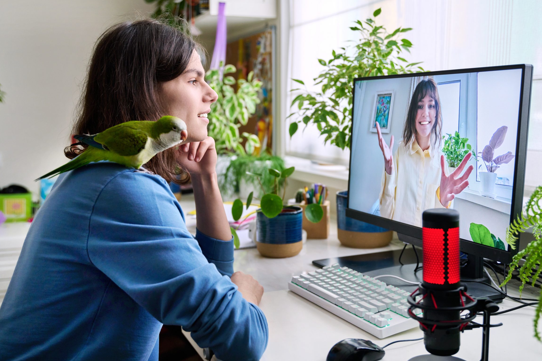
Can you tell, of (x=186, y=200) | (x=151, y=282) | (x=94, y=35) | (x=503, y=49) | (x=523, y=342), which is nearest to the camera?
(x=151, y=282)

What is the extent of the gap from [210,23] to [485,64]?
5.08 ft

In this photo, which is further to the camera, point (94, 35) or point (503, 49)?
point (94, 35)

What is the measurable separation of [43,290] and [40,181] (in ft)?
6.54

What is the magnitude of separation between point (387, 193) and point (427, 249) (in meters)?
0.52

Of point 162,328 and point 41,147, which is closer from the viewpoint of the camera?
point 162,328

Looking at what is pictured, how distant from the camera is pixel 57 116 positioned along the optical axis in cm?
264

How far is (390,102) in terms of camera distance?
108 centimetres

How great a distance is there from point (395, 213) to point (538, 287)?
333 mm

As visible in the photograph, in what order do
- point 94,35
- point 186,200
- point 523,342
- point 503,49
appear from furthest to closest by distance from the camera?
point 94,35, point 186,200, point 503,49, point 523,342

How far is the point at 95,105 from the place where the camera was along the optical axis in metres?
0.89

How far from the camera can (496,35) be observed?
119 centimetres

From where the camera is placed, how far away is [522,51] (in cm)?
113

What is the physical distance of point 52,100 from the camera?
2.62 meters

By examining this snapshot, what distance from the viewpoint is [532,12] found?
110cm

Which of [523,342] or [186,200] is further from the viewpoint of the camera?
[186,200]

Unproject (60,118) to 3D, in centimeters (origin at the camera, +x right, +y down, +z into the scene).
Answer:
(-121, -36, 265)

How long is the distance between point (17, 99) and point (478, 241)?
8.24 ft

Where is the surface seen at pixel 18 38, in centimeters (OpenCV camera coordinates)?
(-138, -77, 252)

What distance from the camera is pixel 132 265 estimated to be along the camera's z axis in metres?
0.65

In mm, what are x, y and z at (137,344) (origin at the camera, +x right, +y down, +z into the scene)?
(-208, 258, 719)

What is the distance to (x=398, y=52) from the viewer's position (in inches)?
51.9

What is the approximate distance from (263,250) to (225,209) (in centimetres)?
50
